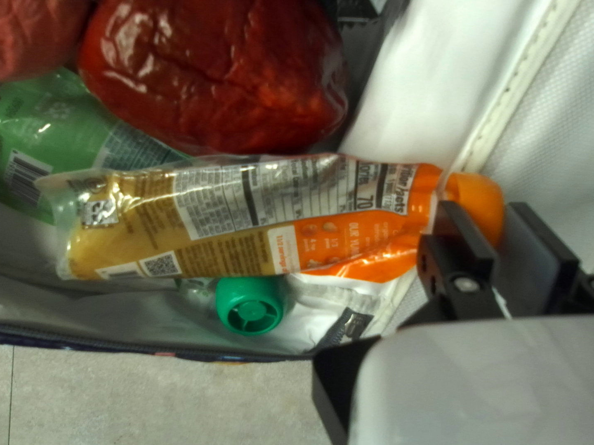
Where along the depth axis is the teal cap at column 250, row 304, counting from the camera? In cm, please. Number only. 19.3
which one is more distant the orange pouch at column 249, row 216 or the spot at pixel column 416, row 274 spot at pixel column 416, row 274
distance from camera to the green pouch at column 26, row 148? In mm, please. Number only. 177
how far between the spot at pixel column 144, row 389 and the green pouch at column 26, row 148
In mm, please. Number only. 176
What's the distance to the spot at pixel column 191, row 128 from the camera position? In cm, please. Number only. 13.8
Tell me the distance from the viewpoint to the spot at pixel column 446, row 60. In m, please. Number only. 0.152
